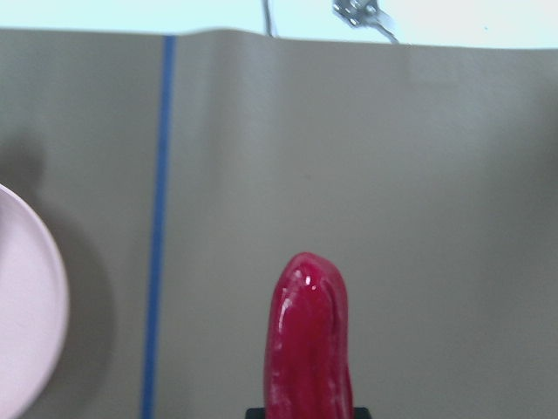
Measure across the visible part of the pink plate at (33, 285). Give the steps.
Physical size ≈ 13.6 cm
Edge pixels: (34, 212), (34, 399)
Size in pixels = 399 - 212 = 187 px
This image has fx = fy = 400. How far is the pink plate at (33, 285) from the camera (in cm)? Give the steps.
Depth = focal length × physical size / size in pixels = 400 × 13.6 / 187 = 29.1 cm
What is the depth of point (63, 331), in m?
0.30
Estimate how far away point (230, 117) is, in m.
0.33
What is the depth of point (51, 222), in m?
0.32
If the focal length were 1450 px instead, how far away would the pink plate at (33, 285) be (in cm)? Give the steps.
Depth = focal length × physical size / size in pixels = 1450 × 13.6 / 187 = 105.5 cm
